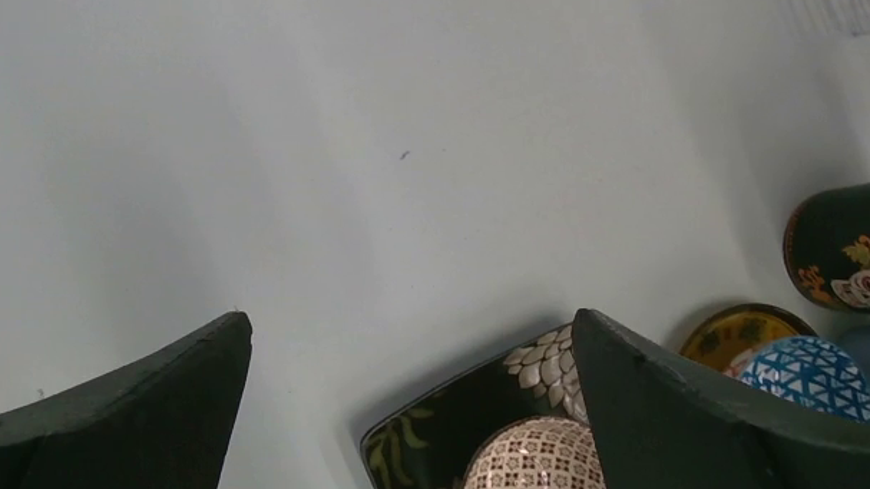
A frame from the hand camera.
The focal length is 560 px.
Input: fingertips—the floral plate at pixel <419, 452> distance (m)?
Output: Approx. 0.270m
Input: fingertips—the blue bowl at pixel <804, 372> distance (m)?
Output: Approx. 0.358m
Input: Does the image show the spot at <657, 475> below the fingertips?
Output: Yes
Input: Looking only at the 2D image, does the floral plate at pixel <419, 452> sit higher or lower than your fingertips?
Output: Lower
